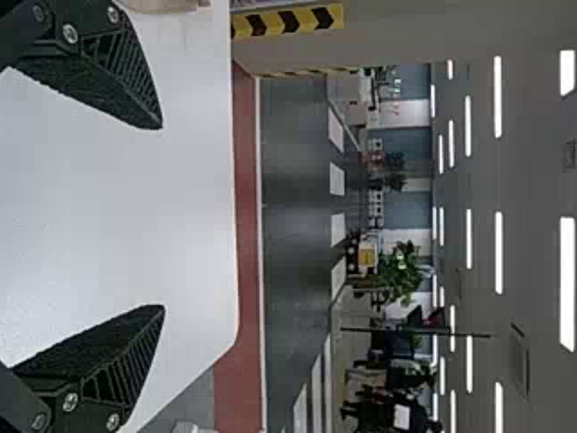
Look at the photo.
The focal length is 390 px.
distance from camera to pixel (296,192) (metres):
4.36
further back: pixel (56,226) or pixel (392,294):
pixel (392,294)
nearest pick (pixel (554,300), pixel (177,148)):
pixel (177,148)
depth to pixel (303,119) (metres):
4.76
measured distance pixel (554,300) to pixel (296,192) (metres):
2.95
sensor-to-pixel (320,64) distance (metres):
2.73
